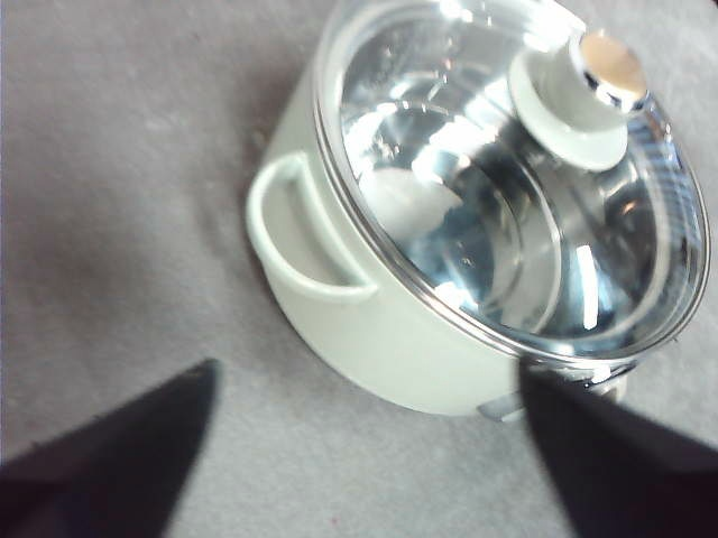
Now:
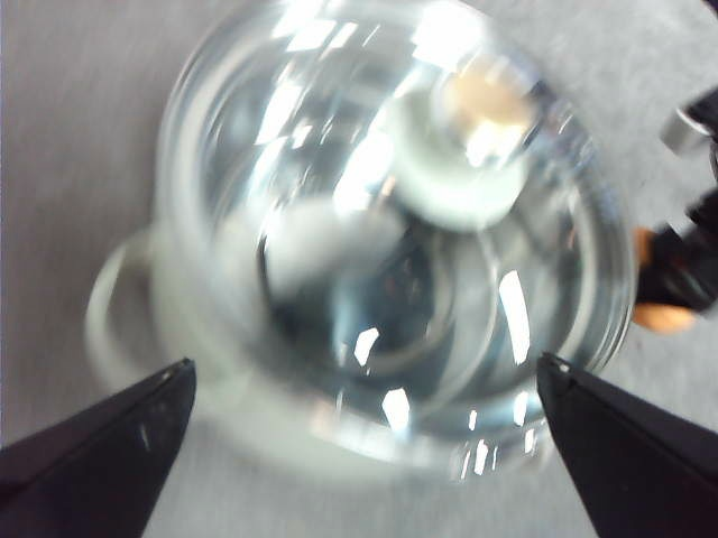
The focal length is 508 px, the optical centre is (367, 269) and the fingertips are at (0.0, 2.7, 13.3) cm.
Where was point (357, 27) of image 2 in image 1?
[483, 8]
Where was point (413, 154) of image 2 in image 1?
[533, 104]
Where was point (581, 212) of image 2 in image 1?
[654, 193]
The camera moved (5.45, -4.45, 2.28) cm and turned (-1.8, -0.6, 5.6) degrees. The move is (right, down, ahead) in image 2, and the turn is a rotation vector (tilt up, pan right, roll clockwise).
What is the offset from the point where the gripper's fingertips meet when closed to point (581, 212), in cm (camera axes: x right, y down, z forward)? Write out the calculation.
Match in image 1: (654, 193)
Lens distortion: small
With the camera's turn undone = (654, 193) rotated by (1.8, 0.6, -5.6) degrees = (653, 148)
Parallax in x = 653 - 581 = 72 px
Pixels from centre = 653 - 367 = 286 px
Depth = (focal length × move right - pixels from centre × move ahead) / parallax = (508 × 5.45 - 286 × 2.28) / 72 = (2768.6 - 652.08) / 72 = 2116.52 / 72 = 29.4 cm
Right of the camera = (x - centre x) × depth / focal length = (581 - 367) × 29.4 / 508 = 12.4 cm
Down from the camera = (y - centre y) × depth / focal length = (212 - 269) × 29.4 / 508 = -3.3 cm
From the fingertips = (right, down, depth) - fingertips = (12.4, -3.3, 29.4) - (0.0, 2.7, 13.3) = (12.4, -6.0, 16.1) cm
Between the fingers? no
